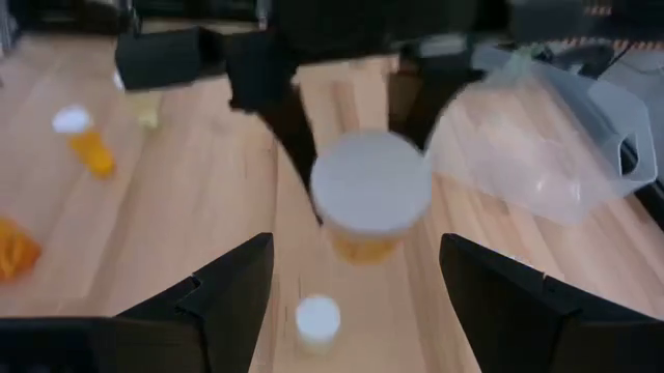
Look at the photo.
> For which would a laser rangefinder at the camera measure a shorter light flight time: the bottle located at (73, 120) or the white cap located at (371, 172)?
the white cap
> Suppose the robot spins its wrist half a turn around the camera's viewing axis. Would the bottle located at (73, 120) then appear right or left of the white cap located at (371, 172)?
right
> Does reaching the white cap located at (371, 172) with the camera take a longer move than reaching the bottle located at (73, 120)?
no
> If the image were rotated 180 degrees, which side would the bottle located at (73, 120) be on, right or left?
right
